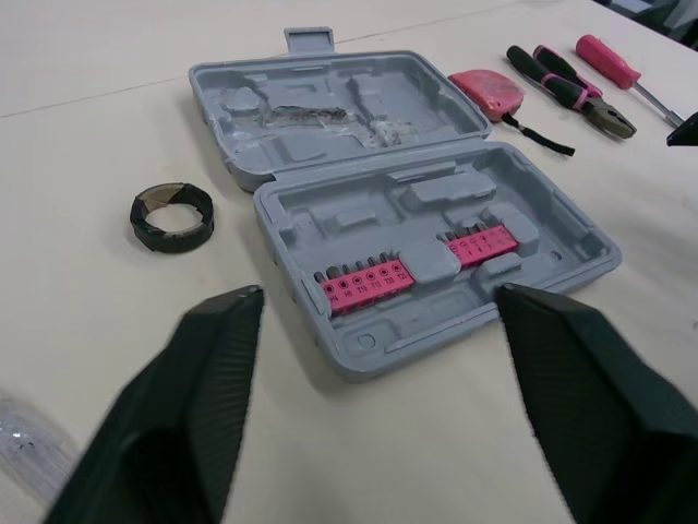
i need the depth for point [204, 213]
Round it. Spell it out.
Twenty-four centimetres.
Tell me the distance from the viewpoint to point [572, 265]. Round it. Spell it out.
Twenty-six centimetres.
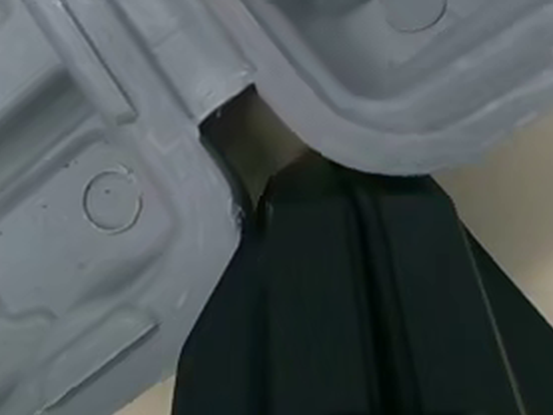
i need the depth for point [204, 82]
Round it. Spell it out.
Eight centimetres.
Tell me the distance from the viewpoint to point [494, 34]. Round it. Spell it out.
Eight centimetres.
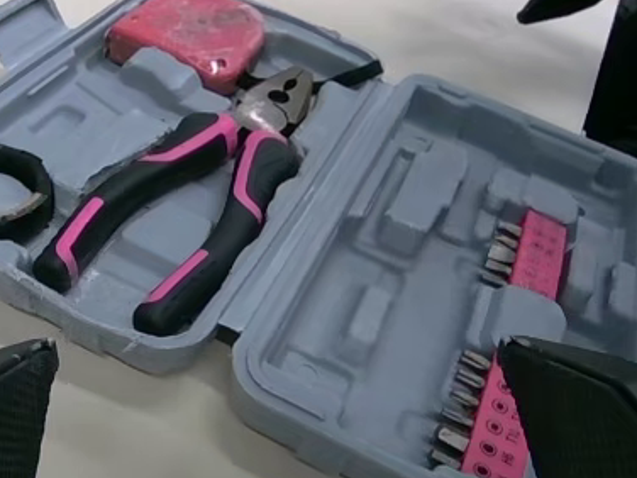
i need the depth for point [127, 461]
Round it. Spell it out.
Seventeen centimetres.
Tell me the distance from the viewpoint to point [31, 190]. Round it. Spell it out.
Twenty-two centimetres.
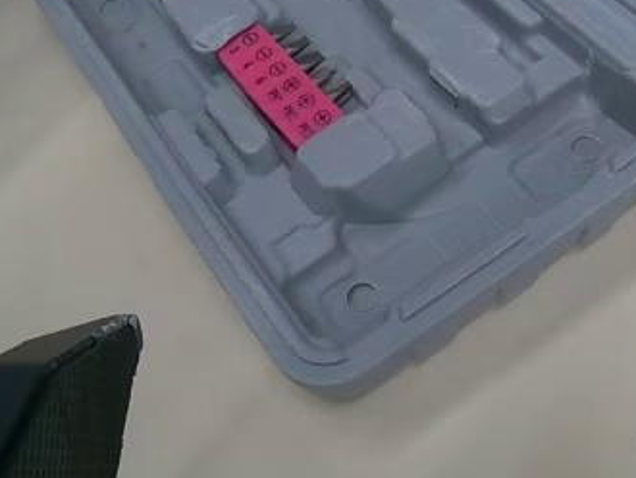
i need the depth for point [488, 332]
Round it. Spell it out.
Eighteen centimetres.
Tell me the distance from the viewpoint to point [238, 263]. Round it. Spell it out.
Eighteen centimetres.
